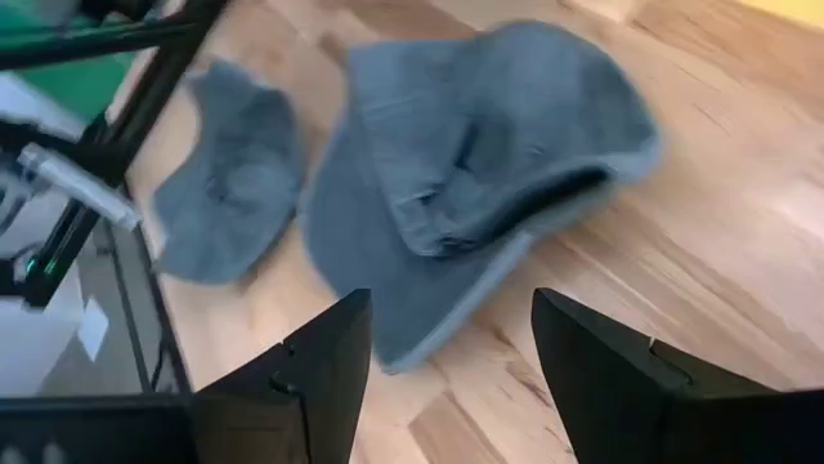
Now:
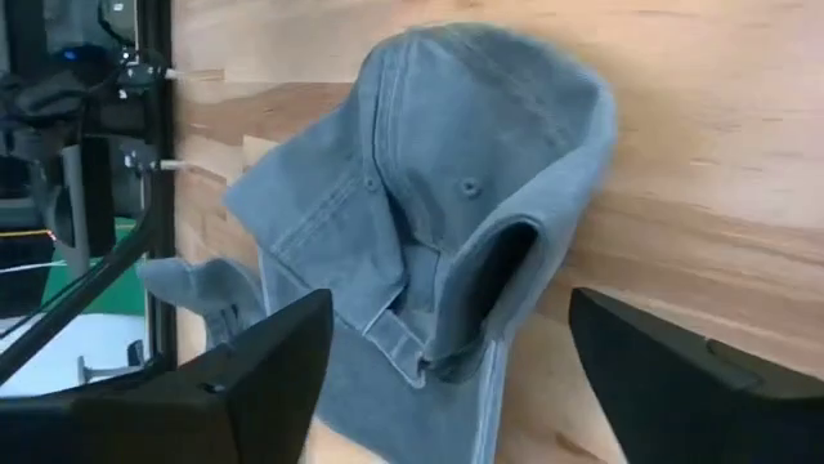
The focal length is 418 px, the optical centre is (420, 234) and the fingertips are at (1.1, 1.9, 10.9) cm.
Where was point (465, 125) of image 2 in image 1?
[557, 110]
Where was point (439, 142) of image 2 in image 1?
[536, 110]
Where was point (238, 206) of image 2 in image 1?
[357, 67]
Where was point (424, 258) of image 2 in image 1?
[464, 180]
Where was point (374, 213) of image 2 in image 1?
[450, 128]
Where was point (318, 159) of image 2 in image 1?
[426, 68]
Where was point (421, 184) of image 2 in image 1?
[502, 129]
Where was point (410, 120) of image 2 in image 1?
[524, 84]
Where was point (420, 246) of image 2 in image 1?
[465, 171]
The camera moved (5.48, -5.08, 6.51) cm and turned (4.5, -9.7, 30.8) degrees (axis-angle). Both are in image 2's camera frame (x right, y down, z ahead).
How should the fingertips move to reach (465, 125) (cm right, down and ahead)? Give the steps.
Match in image 1: (557, 110)
Lens distortion: small
With the camera's turn undone = (557, 110) rotated by (-4.5, 9.7, -30.8) degrees = (553, 65)
Parallax in x = 553 - 465 = 88 px
Pixels from centre = 553 - 420 = 133 px
Depth = (focal length * move right - pixels from centre * move ahead) / parallax = (418 * 5.48 - 133 * 6.51) / 88 = (2290.64 - 865.83) / 88 = 1424.81 / 88 = 16.2 cm
Right of the camera = (x - centre x) * depth / focal length = (465 - 420) * 16.2 / 418 = 1.7 cm
Down from the camera = (y - centre y) * depth / focal length = (125 - 234) * 16.2 / 418 = -4.2 cm
From the fingertips = (right, down, depth) - fingertips = (1.7, -4.2, 16.2) - (1.1, 1.9, 10.9) = (0.6, -6.1, 5.3) cm
Between the fingers? no
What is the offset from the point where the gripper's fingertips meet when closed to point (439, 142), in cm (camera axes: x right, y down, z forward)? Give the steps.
Match in image 1: (536, 110)
Lens distortion: small
With the camera's turn undone = (536, 110) rotated by (-4.5, 9.7, -30.8) degrees = (534, 77)
Parallax in x = 534 - 439 = 95 px
Pixels from centre = 534 - 420 = 114 px
Depth = (focal length * move right - pixels from centre * move ahead) / parallax = (418 * 5.48 - 114 * 6.51) / 95 = (2290.64 - 742.14) / 95 = 1548.5 / 95 = 16.3 cm
Right of the camera = (x - centre x) * depth / focal length = (439 - 420) * 16.3 / 418 = 0.7 cm
Down from the camera = (y - centre y) * depth / focal length = (142 - 234) * 16.3 / 418 = -3.6 cm
From the fingertips = (right, down, depth) - fingertips = (0.7, -3.6, 16.3) - (1.1, 1.9, 10.9) = (-0.4, -5.5, 5.4) cm
Between the fingers? no
